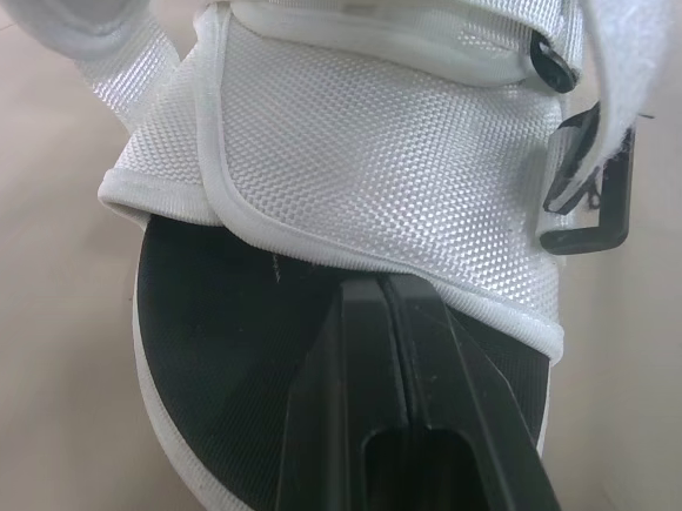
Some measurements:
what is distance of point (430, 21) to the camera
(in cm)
9.8cm

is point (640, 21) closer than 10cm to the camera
yes

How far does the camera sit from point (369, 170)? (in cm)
9.1cm

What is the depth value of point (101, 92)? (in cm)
12.5cm

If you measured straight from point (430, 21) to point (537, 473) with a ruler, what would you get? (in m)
0.088m

